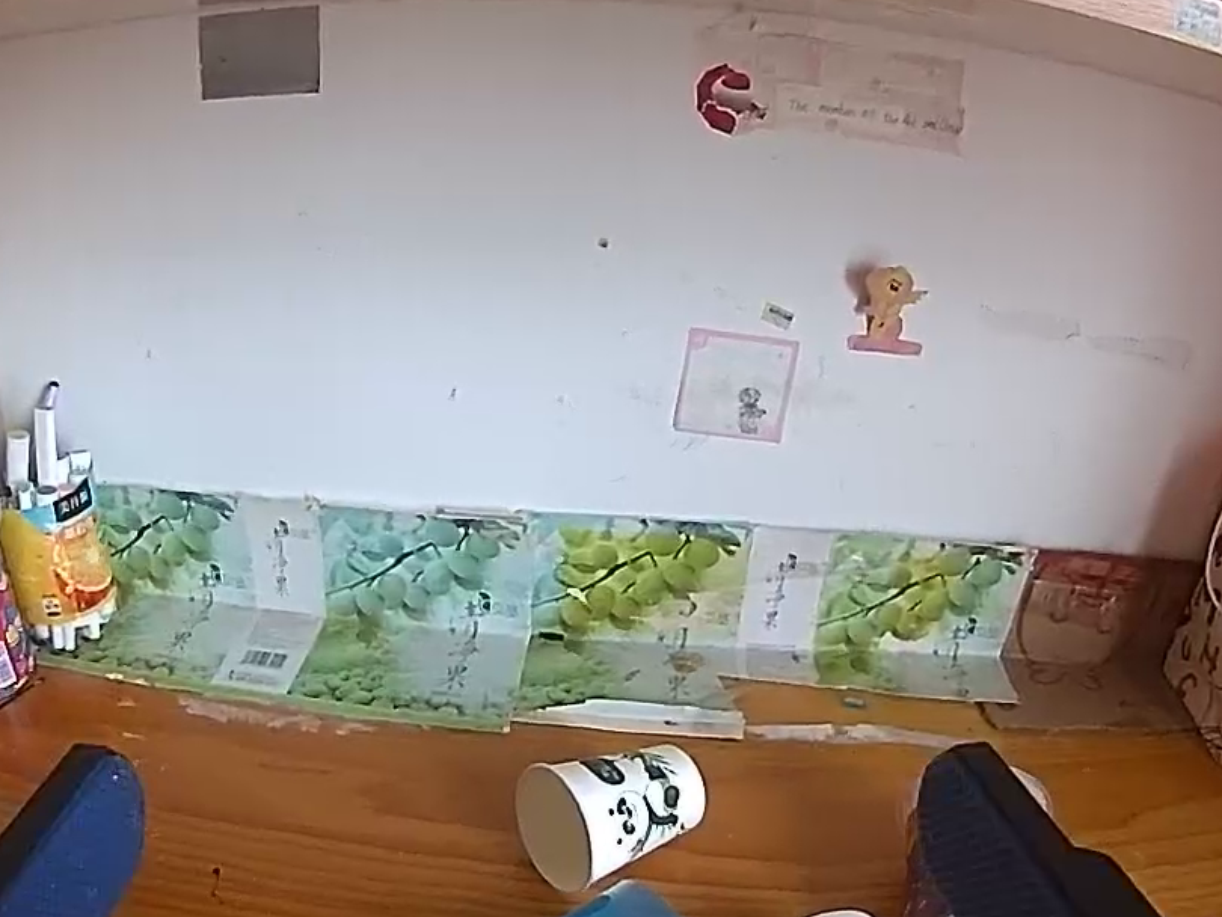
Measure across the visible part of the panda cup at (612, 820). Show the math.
True size: about 10.1 cm
Endpoints: (519, 835), (707, 806)
Size in pixels = sqrt((707 - 519)^2 + (835 - 806)^2) = 190 px
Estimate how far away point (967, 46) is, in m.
0.45
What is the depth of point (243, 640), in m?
0.65
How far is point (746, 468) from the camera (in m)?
0.59
